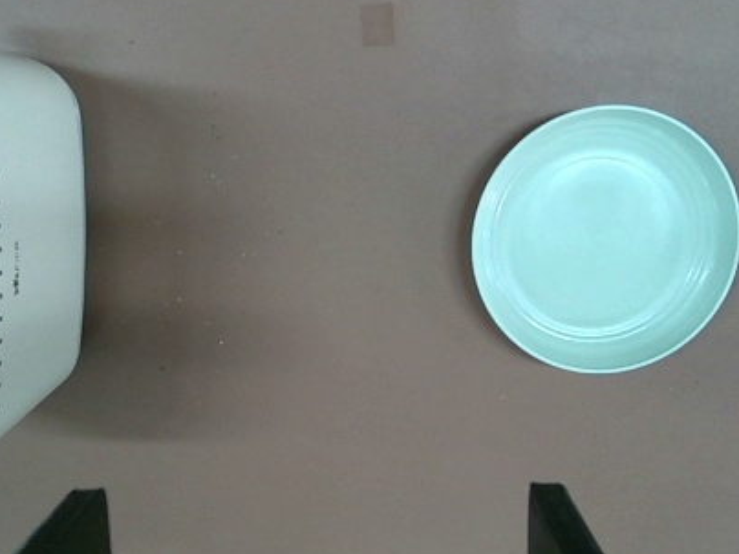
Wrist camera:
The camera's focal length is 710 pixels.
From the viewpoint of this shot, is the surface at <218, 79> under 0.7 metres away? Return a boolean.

true

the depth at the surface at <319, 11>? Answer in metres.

0.498 metres

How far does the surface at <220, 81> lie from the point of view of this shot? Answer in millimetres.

507 millimetres

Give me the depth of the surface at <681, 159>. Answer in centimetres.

51.3 centimetres

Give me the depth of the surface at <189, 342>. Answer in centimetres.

55.1 centimetres

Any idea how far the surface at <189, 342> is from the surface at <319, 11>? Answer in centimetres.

26.7 centimetres

